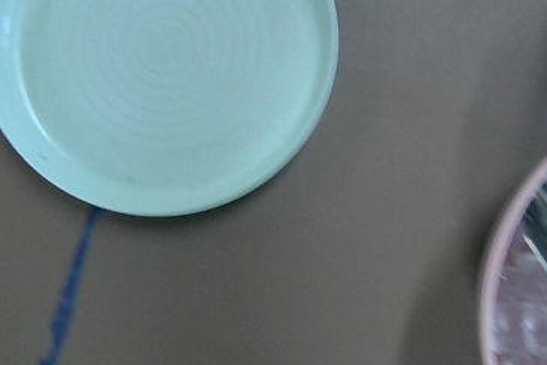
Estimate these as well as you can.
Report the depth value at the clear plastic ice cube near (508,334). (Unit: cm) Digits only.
33.9

